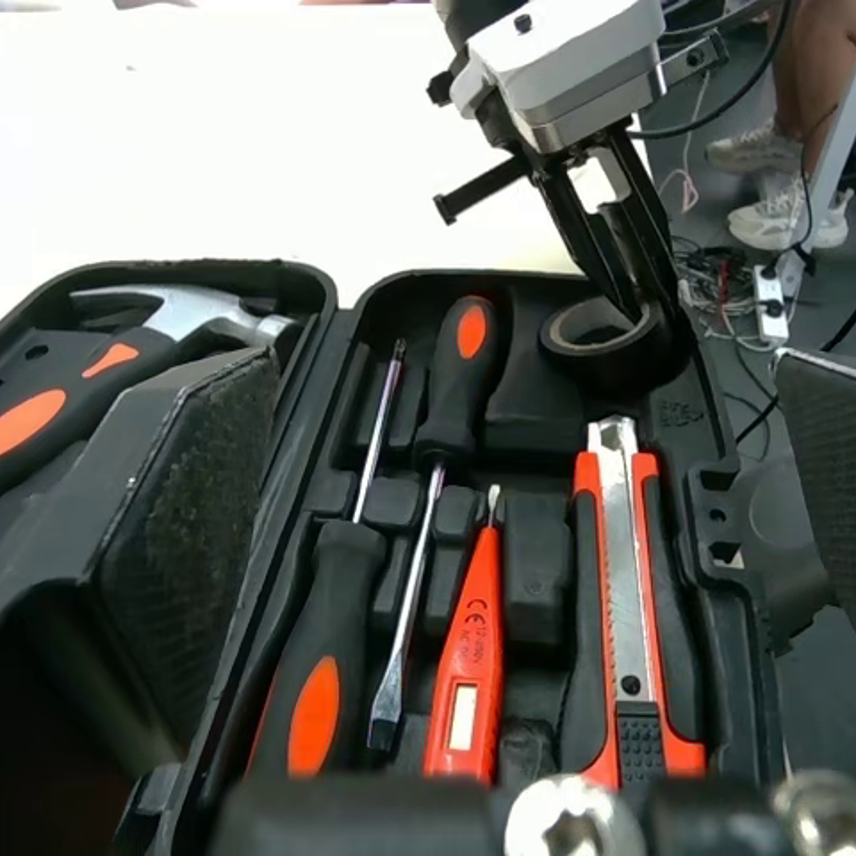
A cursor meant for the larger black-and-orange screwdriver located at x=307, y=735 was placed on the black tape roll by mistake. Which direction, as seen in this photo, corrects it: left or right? left
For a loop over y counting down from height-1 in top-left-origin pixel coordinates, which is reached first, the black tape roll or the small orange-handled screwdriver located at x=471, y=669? the small orange-handled screwdriver
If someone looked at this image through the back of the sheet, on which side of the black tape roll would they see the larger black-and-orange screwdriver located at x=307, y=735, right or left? right
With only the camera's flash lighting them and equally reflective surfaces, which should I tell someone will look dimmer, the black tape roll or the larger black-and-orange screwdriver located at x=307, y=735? the black tape roll
